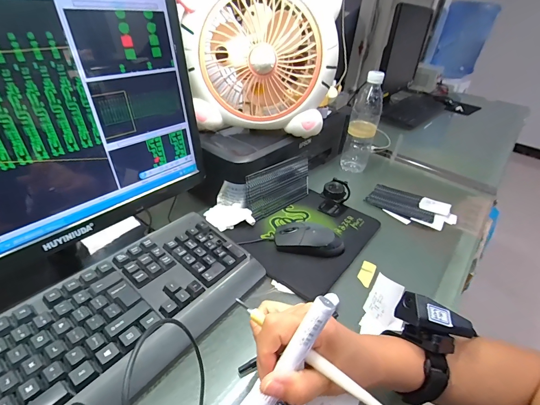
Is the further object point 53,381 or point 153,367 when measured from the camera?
point 153,367

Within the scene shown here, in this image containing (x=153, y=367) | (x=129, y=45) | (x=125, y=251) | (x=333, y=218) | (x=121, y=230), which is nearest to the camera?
(x=153, y=367)

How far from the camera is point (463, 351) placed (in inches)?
11.54

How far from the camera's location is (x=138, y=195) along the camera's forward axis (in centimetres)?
42.0

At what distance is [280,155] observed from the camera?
0.562m

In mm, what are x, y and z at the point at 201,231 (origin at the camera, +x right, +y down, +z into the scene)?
(-104, 44, 444)

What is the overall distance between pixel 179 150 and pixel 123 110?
101 millimetres

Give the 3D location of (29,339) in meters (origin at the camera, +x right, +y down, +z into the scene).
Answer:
(-0.240, 0.136, 0.288)

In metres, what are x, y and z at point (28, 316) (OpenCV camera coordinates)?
(-0.255, 0.120, 0.306)

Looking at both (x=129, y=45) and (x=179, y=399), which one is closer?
(x=179, y=399)

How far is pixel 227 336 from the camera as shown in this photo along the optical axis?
1.137 feet

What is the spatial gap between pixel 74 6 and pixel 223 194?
0.307 meters

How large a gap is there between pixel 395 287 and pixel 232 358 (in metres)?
0.213

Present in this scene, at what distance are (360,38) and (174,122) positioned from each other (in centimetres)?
166.6

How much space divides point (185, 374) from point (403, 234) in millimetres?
428

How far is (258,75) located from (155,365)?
42.4 cm

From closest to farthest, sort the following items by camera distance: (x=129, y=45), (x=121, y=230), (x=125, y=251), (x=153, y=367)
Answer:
(x=153, y=367) < (x=129, y=45) < (x=125, y=251) < (x=121, y=230)

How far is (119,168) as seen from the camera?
2.365 ft

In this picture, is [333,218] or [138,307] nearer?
[138,307]

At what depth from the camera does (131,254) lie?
38.7cm

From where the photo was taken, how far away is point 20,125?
11.67 inches

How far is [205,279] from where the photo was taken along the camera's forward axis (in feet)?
1.238

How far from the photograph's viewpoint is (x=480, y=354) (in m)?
0.299
